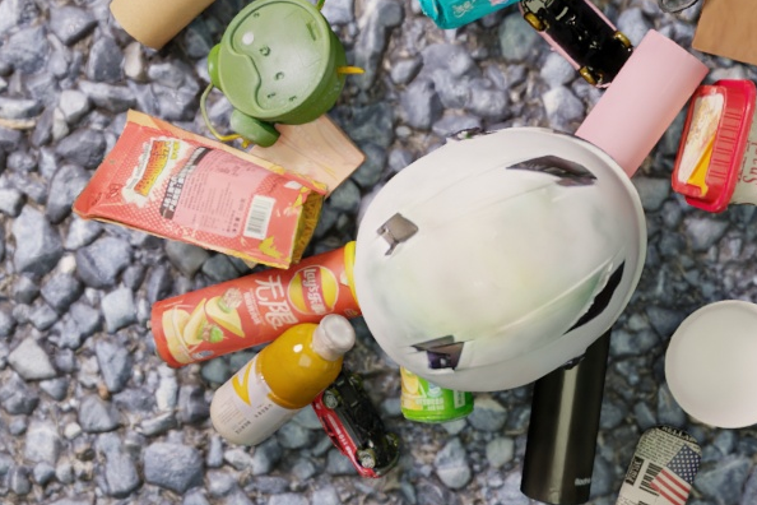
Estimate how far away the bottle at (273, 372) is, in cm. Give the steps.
Edge pixels: (216, 430), (350, 323)
Real size across the line of sight ≈ 16.1 cm
Apparent size = √((350 - 216)² + (430 - 323)²) = 171 px
Focal length ≈ 1170 px
Distance from the camera = focal length × real size / apparent size = 1170 × 16.1 / 171 = 110.2 cm
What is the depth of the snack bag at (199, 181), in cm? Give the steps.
Edge pixels: (100, 164), (309, 242)
Real size across the line of sight ≈ 20.6 cm
Apparent size = √((309 - 100)² + (242 - 164)²) = 223 px
Distance from the camera = focal length × real size / apparent size = 1170 × 20.6 / 223 = 108.1 cm
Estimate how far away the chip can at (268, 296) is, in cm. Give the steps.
Edge pixels: (154, 341), (353, 279)
Real size across the line of sight ≈ 20.0 cm
Apparent size = √((353 - 154)² + (341 - 279)²) = 208 px
Distance from the camera = focal length × real size / apparent size = 1170 × 20.0 / 208 = 112.5 cm
